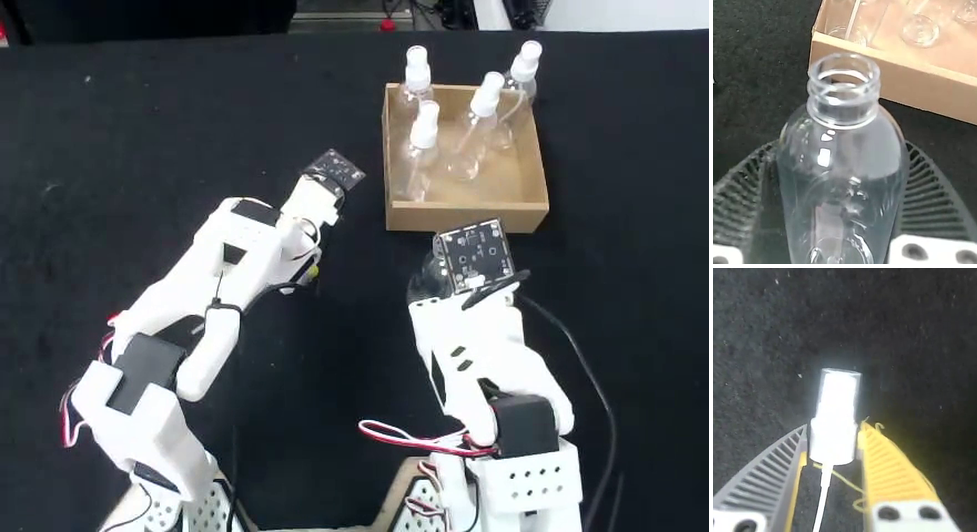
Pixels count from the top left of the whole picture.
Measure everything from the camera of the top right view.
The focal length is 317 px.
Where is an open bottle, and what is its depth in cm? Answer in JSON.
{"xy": [842, 190], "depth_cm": 10.5}
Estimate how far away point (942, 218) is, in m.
0.089
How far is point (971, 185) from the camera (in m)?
0.234
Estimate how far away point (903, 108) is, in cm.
25.8
